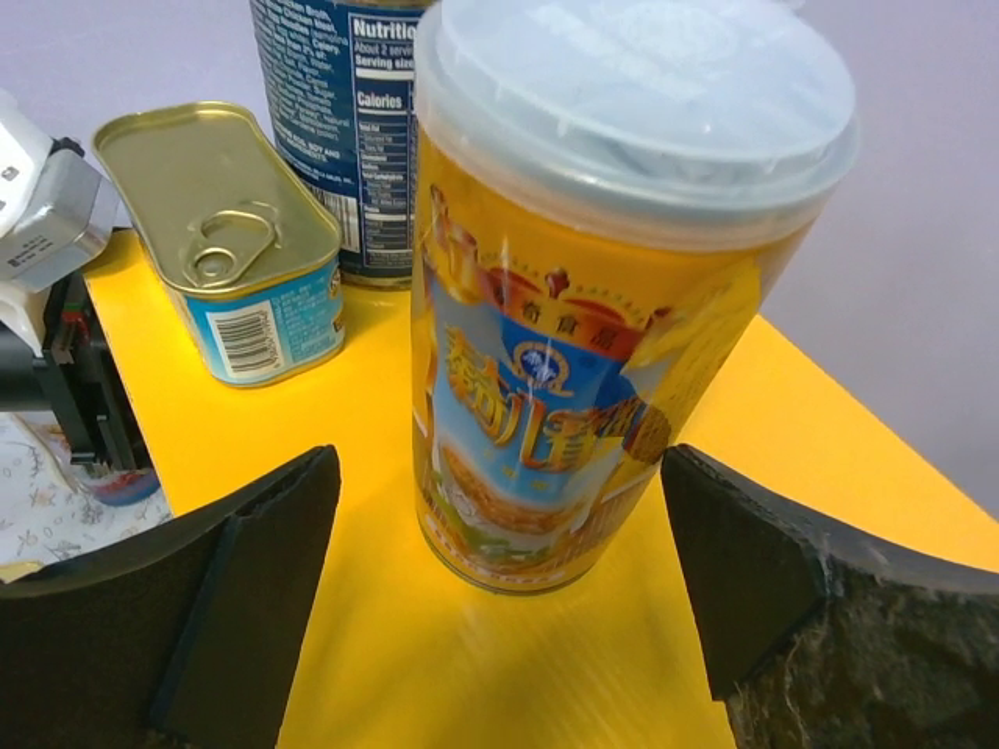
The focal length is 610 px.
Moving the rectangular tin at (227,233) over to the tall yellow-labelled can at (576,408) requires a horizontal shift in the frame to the right.
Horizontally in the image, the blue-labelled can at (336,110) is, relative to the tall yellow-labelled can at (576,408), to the left.
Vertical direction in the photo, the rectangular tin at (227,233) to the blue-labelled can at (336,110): up.
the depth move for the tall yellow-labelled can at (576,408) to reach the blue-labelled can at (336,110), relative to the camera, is farther
